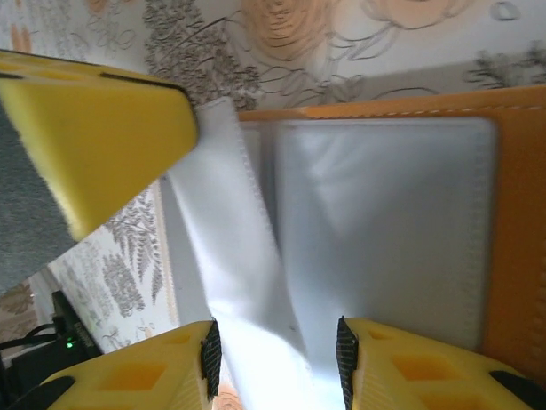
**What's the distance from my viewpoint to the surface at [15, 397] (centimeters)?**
It's roughly 32.9cm from the lens.

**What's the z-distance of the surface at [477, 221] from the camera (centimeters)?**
The depth is 6.7cm.

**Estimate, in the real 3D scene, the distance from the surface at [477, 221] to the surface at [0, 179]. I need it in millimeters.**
About 93mm apart.

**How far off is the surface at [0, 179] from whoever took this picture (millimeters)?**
I'd estimate 66mm.

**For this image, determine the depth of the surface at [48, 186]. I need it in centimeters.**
The surface at [48, 186] sits about 6.8cm away.

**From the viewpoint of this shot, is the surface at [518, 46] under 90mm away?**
yes

